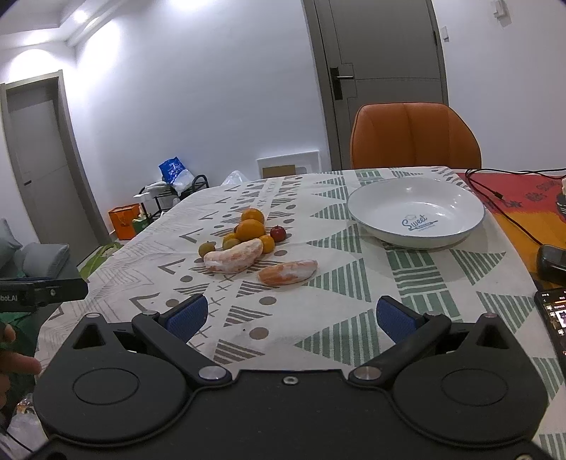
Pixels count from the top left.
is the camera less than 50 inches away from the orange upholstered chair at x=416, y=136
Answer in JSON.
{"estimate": true}
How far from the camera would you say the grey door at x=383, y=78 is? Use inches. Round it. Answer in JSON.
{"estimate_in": 57}
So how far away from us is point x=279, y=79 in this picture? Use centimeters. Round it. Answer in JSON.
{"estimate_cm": 160}
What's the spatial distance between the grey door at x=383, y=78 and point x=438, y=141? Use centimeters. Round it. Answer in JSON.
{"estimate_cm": 99}
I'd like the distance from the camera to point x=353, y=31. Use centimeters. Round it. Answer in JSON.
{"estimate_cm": 133}
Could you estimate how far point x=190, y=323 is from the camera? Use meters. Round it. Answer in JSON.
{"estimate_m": 0.11}
